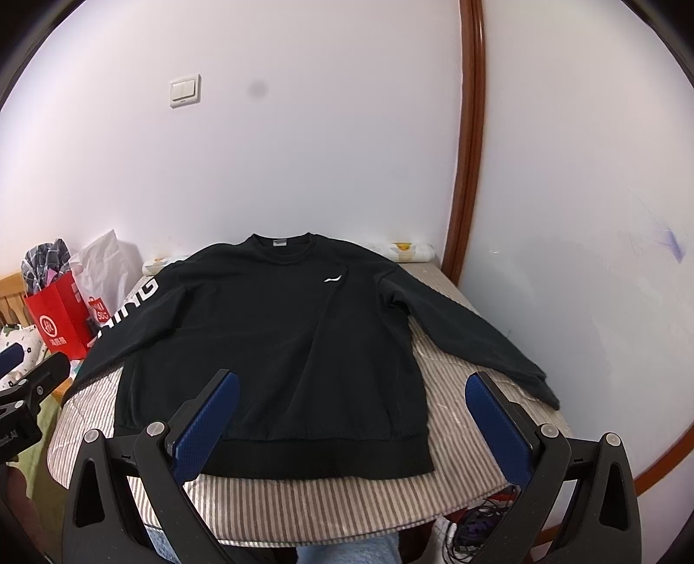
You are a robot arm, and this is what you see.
(1) quick q: the spot at pixel (402, 342) under 600 millimeters from the cam? Answer yes or no.
Solution: Yes
(2) quick q: the spot at pixel (216, 244) under 2000 millimeters from the cam? Answer yes or no.
Solution: Yes
(3) quick q: the spot at pixel (460, 437) under 800 millimeters from the cam? Answer yes or no.
Solution: Yes
(4) quick q: the spot at pixel (214, 328) under 300 millimeters from the cam? Answer yes or no.
Solution: No
(5) quick q: the spot at pixel (487, 107) under 300 millimeters from the cam? Answer yes or no.
Solution: No
(6) quick q: the spot at pixel (255, 420) under 200 millimeters from the cam? Answer yes or no.
Solution: No
(7) Does the spot at pixel (415, 130) sit beyond the 1100 millimeters mark from the camera? Answer yes or no.
Solution: No
